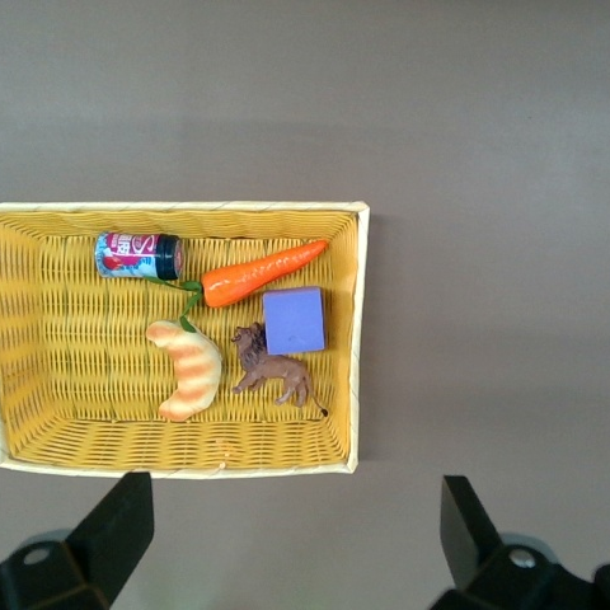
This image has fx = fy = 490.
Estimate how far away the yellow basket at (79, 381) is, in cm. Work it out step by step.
Real span: about 29.1 cm
Edges: (166, 202), (166, 475)
Span in the image = 475 - 202 = 273 px
Distance = focal length * real span / span in the image = 490 * 29.1 / 273 = 52.2 cm
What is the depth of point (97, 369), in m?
0.566
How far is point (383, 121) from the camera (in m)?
0.535
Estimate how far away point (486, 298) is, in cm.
57.7
